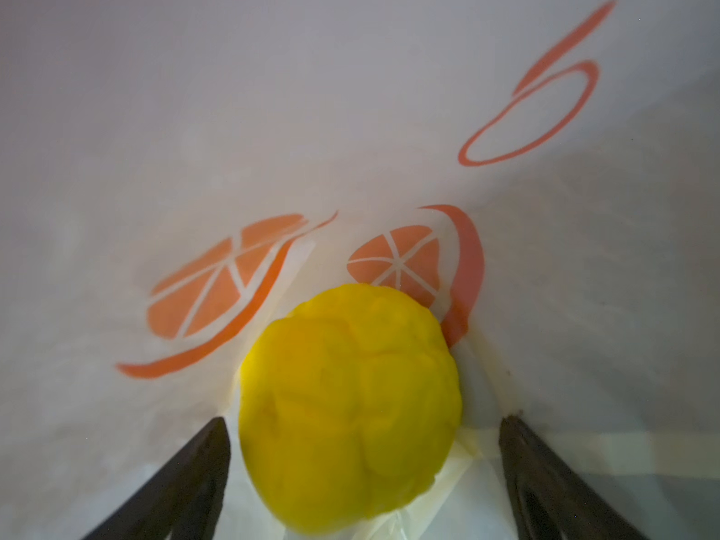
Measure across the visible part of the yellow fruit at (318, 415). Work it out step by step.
Real size ≈ 6.8 cm
Edges: (240, 444), (456, 365)
Size in the image = √((456 - 240)² + (444 - 365)²) = 230 px
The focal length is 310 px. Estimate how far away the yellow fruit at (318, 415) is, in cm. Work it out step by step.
Depth = focal length · real size / size in the image = 310 · 6.8 / 230 = 9.2 cm
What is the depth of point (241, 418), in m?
0.09
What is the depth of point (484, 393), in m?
0.10
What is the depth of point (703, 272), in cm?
6.9
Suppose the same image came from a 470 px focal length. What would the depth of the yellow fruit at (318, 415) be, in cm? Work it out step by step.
Depth = focal length · real size / size in the image = 470 · 6.8 / 230 = 13.9 cm
